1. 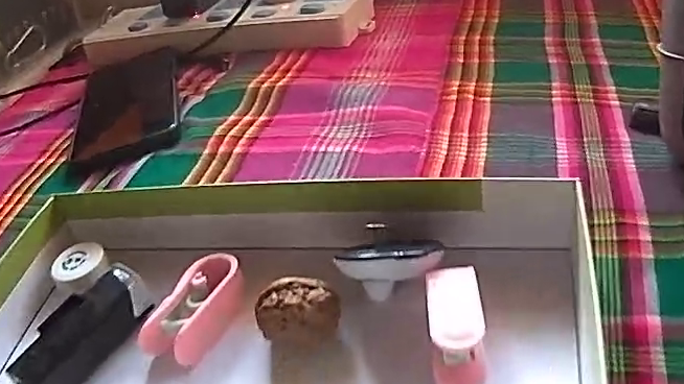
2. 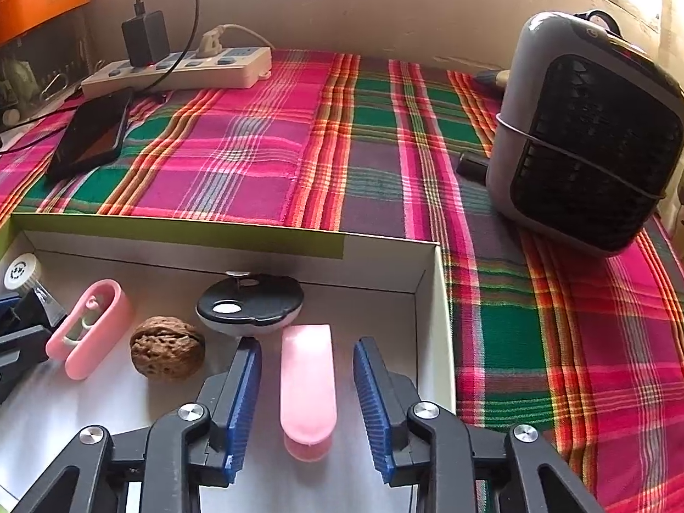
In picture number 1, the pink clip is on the left.
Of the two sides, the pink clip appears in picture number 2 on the left.
